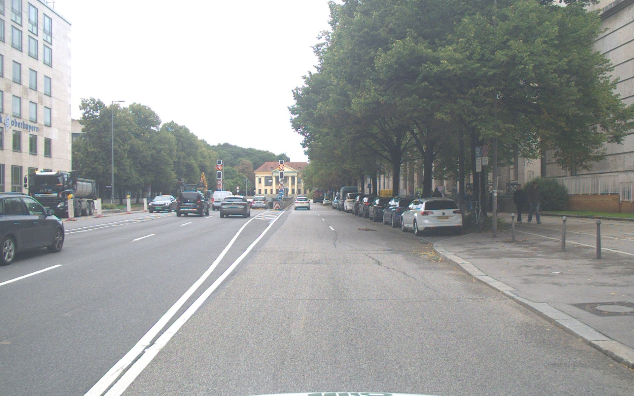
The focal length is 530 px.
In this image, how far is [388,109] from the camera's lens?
2119 cm

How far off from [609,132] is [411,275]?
13599 millimetres

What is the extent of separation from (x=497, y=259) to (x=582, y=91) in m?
11.9

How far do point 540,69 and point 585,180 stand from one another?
21.7 meters

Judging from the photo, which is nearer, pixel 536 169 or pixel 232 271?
pixel 232 271

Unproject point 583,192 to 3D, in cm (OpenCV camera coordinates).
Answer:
(1848, -18, 3765)

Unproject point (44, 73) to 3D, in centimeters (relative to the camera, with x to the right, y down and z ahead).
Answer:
(-2819, -1175, 5406)

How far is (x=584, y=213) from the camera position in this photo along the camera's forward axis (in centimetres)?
2964

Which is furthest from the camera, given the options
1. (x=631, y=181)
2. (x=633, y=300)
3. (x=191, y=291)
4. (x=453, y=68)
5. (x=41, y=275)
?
(x=631, y=181)

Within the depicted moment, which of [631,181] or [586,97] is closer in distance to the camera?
[586,97]

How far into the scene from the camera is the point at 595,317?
6.51 meters

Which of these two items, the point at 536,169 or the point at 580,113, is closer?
the point at 580,113

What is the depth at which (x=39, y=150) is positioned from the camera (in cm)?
5293

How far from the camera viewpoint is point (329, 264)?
1194 cm

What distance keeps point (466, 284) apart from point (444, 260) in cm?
352

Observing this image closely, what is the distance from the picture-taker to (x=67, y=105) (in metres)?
59.4

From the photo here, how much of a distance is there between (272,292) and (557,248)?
871 centimetres

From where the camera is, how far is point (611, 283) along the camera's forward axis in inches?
338

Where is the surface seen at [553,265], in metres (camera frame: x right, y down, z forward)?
(4.67, 1.36, 10.74)

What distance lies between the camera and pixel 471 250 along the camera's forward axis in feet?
45.6

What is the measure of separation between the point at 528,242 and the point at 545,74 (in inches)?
201

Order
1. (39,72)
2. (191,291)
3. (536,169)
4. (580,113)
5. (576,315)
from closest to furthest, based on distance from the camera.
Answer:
(576,315) → (191,291) → (580,113) → (536,169) → (39,72)

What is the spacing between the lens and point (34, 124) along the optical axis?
2051 inches
